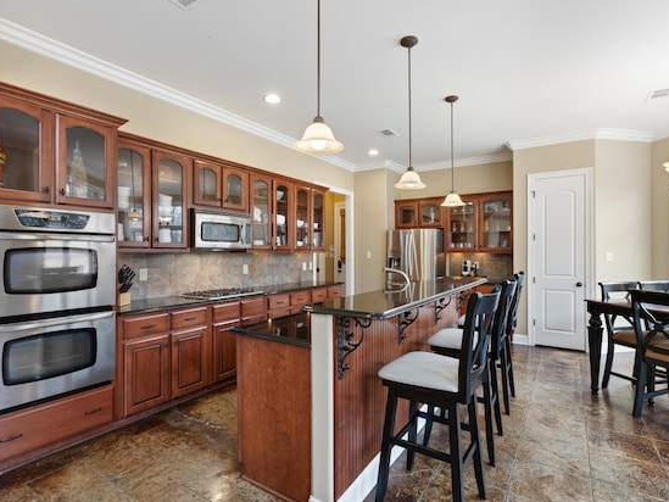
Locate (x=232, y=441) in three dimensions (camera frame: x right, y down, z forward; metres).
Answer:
(-0.70, 1.31, 2.51)

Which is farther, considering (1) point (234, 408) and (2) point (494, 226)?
(2) point (494, 226)

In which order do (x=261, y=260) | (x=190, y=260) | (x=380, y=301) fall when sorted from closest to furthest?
(x=380, y=301)
(x=190, y=260)
(x=261, y=260)

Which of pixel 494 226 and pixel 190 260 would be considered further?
pixel 494 226

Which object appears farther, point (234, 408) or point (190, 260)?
point (190, 260)

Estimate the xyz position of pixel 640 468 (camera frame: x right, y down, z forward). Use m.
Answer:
(1.84, 1.31, 2.19)

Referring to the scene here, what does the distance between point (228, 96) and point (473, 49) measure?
89.2 inches

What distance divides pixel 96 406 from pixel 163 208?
1.61 m

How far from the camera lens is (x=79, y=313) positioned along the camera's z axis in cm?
239

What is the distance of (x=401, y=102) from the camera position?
379 cm

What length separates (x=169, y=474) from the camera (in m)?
2.14

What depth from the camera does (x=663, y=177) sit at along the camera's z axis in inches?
181

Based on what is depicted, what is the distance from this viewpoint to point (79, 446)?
2427 millimetres

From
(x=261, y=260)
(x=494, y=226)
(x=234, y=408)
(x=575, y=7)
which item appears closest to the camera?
(x=575, y=7)

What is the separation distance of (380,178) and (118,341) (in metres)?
4.61

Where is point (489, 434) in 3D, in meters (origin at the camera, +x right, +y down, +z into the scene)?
(0.94, 1.12, 2.22)

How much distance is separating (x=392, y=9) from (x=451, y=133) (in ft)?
8.69

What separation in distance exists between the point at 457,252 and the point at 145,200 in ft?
15.3

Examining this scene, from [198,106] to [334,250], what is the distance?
417 cm

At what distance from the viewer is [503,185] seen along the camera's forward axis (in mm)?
5669

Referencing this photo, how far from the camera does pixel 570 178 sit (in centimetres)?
478

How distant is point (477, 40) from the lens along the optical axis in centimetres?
267

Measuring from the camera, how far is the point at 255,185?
4116mm
